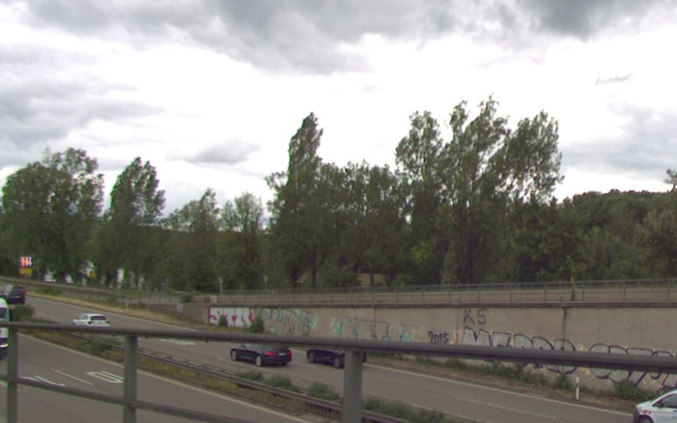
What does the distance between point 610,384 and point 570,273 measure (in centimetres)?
1541

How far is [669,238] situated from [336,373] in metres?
21.4

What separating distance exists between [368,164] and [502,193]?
42.1ft

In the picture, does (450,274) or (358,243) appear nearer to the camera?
(450,274)

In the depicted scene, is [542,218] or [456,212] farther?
[456,212]

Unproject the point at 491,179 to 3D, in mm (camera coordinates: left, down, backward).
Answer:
(-12320, -2581, -60137)

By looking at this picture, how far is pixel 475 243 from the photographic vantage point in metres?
70.3

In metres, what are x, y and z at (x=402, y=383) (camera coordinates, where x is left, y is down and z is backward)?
(-3.49, 9.21, -41.33)

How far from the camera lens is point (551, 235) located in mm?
51454

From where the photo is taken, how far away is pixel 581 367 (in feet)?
125

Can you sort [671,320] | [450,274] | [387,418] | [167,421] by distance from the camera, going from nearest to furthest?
[387,418]
[167,421]
[671,320]
[450,274]

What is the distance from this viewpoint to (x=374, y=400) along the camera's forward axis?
29288 mm

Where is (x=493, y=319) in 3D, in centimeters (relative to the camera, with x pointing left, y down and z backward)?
(-901, 607, -4304)

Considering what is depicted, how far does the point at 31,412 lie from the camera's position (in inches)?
1291

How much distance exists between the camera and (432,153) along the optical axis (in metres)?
66.6

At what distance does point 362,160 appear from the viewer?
227ft

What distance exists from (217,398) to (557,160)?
42874 mm

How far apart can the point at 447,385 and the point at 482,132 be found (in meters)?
27.2

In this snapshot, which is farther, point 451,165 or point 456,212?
point 451,165

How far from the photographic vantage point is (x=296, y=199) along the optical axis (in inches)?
3014

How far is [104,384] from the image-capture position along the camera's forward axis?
39650 mm

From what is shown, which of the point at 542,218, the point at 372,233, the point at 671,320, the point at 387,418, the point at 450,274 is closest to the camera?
the point at 387,418

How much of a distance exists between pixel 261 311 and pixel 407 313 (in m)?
18.1
